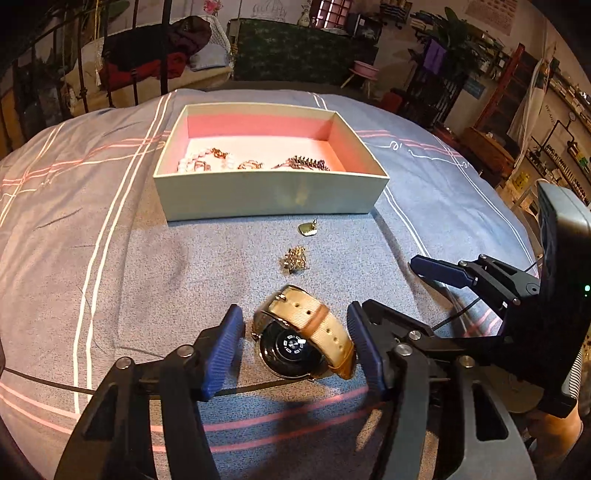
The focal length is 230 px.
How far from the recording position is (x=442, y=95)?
67.09 inches

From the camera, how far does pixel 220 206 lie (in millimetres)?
175

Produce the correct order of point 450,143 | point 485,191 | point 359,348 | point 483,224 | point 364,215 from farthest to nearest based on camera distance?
point 450,143
point 485,191
point 483,224
point 364,215
point 359,348

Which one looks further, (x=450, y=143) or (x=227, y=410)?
(x=450, y=143)

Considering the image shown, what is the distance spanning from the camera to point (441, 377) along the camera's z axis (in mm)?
61

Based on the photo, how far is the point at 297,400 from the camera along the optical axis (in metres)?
0.110

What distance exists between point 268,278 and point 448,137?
246.0 centimetres

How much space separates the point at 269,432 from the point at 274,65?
271.7 centimetres

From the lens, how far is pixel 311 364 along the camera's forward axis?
122 mm

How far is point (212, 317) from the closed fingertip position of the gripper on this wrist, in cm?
5.4

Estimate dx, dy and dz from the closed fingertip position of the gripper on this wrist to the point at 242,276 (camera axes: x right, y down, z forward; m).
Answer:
(-0.037, -0.015, 0.026)

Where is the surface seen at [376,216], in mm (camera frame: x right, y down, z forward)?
(85, -34, 225)

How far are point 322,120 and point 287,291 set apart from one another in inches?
10.32

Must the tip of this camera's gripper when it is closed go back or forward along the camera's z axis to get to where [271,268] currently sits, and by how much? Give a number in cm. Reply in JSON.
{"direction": "forward", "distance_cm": 3.5}

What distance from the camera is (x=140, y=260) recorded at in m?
0.149

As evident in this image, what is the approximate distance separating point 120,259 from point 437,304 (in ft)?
0.894

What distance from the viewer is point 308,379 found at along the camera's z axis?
11.9 cm

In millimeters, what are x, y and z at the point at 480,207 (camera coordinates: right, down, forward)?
(346, -78, 315)

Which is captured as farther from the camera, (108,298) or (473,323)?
(473,323)

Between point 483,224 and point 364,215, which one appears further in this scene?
point 483,224

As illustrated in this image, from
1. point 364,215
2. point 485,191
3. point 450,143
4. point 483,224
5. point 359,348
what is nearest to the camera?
point 359,348

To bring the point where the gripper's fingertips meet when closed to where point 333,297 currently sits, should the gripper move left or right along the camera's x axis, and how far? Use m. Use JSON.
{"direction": "right", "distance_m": 0.028}

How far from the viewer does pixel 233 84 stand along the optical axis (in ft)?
5.835

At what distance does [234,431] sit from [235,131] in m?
0.309

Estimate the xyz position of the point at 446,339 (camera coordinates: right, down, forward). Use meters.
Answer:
(0.083, 0.049, 0.097)

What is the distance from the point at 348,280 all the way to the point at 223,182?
4.74 inches

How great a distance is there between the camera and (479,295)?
135mm
